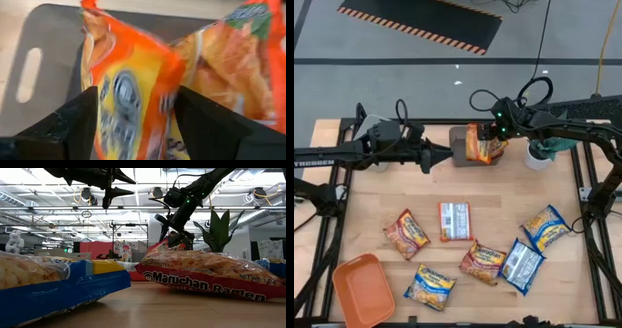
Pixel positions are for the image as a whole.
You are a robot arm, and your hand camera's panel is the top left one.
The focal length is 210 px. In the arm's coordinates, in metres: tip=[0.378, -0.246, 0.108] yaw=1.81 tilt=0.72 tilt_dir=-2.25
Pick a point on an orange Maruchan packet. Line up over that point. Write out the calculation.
Orange Maruchan packet: pixel (129, 96)
Where the gripper would land: (134, 94)
Error right in the picture ≈ 0.001 m
Error up in the picture ≈ 0.000 m
Picture right, in the arm's axes = (cos(yaw), sin(yaw)) = (cos(1.81), sin(1.81)) = (-0.237, 0.972)
Picture up, in the arm's axes = (-sin(yaw), cos(yaw)) = (-0.972, -0.237)
Move = error right × picture right + error up × picture up = 0.001 × (-0.237, 0.972) + 0.000 × (-0.972, -0.237) = (0.000, 0.001) m
Goal = tip + move = (0.378, -0.246) + (0.000, 0.001) = (0.378, -0.245) m
Length of the move = √(0.000² + 0.001²) = 0.001 m
Lined up before moving (within 0.02 m)? 0.001 < 0.02, so yes
